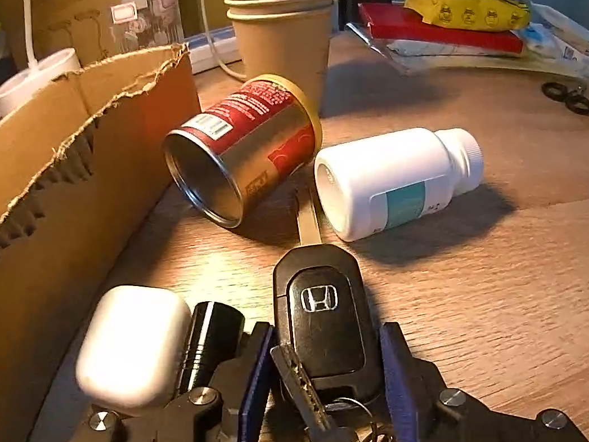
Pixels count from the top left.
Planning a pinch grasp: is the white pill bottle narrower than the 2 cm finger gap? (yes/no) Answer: No.
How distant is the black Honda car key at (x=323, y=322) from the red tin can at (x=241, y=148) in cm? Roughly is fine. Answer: 8 cm.
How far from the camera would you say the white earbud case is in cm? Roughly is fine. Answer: 11 cm.
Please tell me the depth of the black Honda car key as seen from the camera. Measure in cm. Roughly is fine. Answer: 12 cm.
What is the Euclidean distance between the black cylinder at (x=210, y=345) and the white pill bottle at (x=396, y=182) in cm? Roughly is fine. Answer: 9 cm.
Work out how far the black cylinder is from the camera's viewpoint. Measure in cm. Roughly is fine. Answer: 11 cm.
